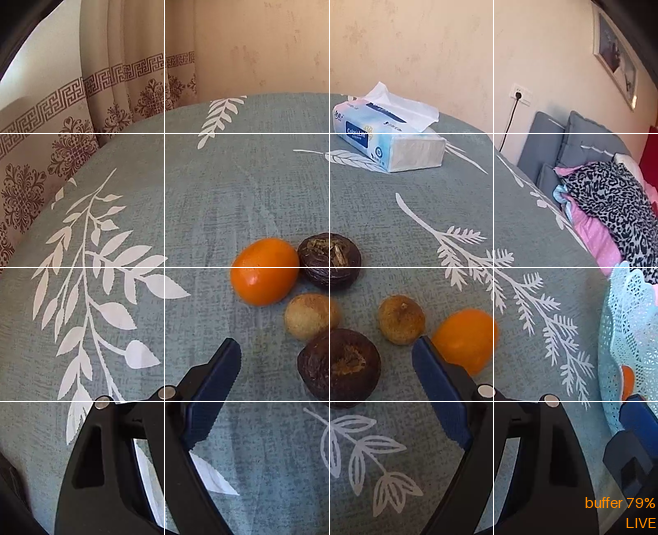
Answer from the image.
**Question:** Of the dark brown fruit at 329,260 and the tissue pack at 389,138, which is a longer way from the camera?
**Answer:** The tissue pack

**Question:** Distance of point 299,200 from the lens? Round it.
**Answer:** Roughly 21 centimeters

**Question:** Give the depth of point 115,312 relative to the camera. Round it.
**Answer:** Roughly 13 centimeters

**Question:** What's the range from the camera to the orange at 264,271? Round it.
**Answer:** Roughly 13 centimeters

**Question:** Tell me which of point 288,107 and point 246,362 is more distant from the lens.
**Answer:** Point 288,107

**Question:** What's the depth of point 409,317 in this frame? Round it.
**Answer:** Roughly 13 centimeters

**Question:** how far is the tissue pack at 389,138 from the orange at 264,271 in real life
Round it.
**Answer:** Roughly 19 centimeters

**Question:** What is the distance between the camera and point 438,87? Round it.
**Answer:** Roughly 82 centimeters

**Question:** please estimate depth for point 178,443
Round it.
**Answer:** Roughly 5 centimeters

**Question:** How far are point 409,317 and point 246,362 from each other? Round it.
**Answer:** Roughly 9 centimeters

